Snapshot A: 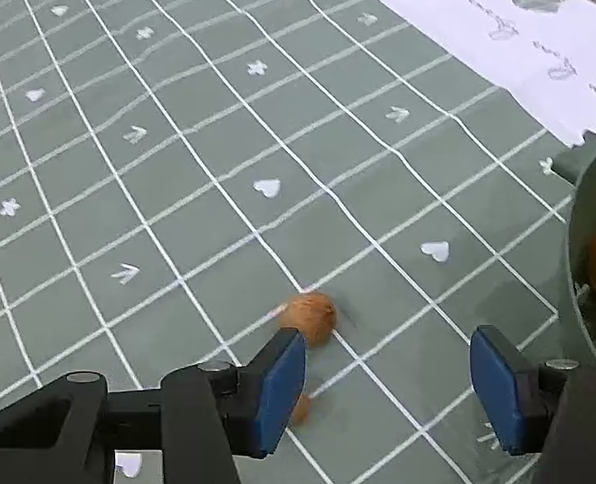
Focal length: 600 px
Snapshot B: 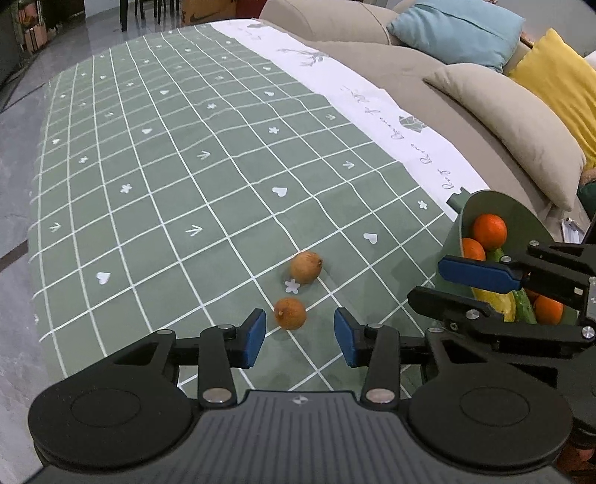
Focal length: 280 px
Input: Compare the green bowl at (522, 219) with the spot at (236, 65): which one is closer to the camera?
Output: The green bowl at (522, 219)
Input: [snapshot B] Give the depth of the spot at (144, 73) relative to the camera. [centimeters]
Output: About 39 centimeters
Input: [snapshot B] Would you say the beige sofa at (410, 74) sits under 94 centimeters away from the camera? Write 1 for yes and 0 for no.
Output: 1
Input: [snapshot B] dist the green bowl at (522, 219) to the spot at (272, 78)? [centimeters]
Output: About 44 centimeters
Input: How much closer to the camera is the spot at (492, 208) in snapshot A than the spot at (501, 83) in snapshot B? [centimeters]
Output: 12 centimeters
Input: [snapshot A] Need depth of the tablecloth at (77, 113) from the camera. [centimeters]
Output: About 41 centimeters
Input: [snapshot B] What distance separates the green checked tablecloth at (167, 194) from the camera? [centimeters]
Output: About 26 centimeters
